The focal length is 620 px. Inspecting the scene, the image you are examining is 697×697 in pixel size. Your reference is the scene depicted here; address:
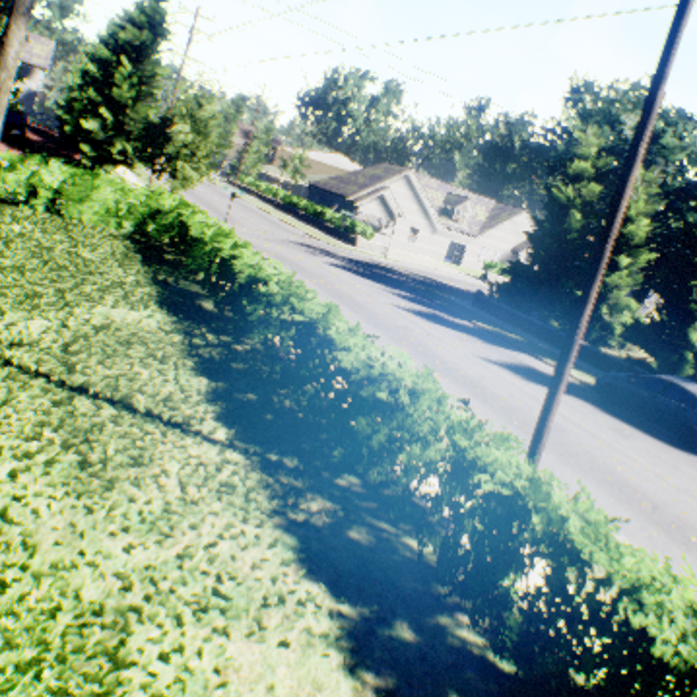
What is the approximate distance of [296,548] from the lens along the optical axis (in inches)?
307

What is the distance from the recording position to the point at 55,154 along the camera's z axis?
41.4 meters

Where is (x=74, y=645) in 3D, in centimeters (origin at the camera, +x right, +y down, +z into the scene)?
(-212, 232, 576)

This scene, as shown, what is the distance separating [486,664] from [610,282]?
75.9 ft

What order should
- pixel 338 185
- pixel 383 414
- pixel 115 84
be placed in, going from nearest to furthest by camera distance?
pixel 383 414 → pixel 115 84 → pixel 338 185

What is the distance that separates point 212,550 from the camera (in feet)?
24.3

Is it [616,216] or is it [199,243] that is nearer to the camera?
[616,216]

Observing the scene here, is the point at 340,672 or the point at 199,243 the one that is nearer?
the point at 340,672

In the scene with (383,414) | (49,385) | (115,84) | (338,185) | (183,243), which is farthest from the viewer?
(338,185)

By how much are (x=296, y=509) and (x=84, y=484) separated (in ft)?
8.17

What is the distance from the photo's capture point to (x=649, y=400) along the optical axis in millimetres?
18222

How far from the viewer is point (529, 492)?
657 centimetres

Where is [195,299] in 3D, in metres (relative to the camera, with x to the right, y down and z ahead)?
(-4.08, -1.45, 17.89)

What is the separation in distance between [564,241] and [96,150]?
27.8m

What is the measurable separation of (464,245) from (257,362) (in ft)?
167

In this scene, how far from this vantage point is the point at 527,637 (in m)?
6.41

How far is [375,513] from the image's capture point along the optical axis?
9.06 m

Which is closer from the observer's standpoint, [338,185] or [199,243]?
[199,243]

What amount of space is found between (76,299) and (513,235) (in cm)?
5689

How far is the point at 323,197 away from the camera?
61503 millimetres

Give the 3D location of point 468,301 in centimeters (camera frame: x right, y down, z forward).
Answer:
(697, -273, 3473)

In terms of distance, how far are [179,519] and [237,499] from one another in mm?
944

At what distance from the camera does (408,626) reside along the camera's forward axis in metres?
6.95
